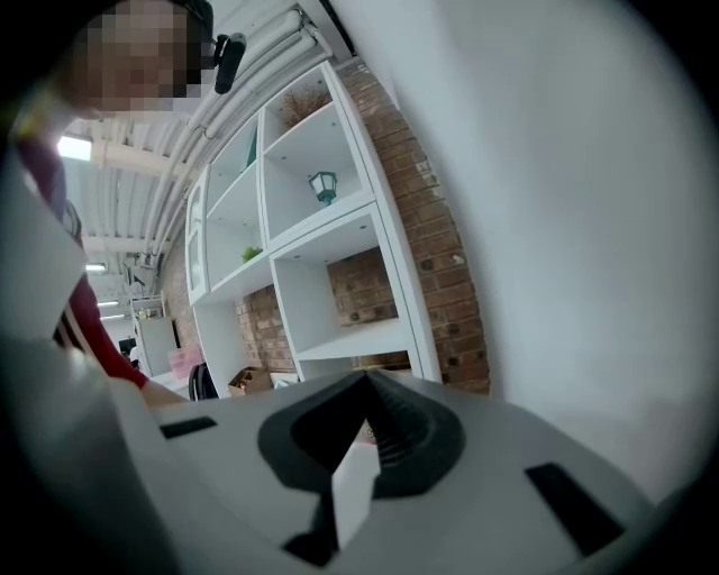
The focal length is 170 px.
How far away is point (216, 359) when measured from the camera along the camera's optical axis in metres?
0.67

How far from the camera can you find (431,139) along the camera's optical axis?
41.3 cm

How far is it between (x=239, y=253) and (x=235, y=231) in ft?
0.36

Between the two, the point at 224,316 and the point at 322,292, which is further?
the point at 224,316

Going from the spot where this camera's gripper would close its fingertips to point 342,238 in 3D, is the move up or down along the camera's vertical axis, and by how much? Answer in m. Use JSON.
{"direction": "up", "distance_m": 0.160}

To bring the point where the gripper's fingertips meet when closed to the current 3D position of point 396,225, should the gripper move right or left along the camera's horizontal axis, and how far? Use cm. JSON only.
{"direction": "right", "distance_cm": 6.6}

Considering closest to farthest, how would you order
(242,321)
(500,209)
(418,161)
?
(500,209), (418,161), (242,321)

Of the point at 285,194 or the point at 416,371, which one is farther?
the point at 285,194

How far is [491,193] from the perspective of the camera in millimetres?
254

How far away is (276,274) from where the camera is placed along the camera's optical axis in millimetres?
376

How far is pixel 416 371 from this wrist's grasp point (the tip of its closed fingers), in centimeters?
20.7

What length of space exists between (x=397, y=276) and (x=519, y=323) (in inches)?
10.99

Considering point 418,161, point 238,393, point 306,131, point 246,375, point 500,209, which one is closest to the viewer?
point 500,209

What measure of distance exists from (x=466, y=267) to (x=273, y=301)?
2.913 feet

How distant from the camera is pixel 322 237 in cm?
33.9

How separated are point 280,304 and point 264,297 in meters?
0.59

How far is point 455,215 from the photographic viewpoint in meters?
0.49

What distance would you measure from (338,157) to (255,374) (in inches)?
41.23

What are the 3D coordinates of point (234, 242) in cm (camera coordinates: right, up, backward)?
(-60.6, 20.6, -67.0)

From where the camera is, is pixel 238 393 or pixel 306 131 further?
pixel 238 393

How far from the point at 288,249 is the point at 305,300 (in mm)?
150

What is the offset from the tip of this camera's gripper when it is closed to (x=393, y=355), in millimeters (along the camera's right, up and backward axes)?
(123, -213, -507)

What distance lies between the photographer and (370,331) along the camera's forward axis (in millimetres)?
430

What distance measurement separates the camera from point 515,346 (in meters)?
0.29

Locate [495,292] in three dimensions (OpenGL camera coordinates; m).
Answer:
(0.330, -0.017, -0.359)

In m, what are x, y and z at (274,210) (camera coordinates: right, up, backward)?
(-0.242, 0.205, -0.409)

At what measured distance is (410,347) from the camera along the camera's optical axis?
0.27m
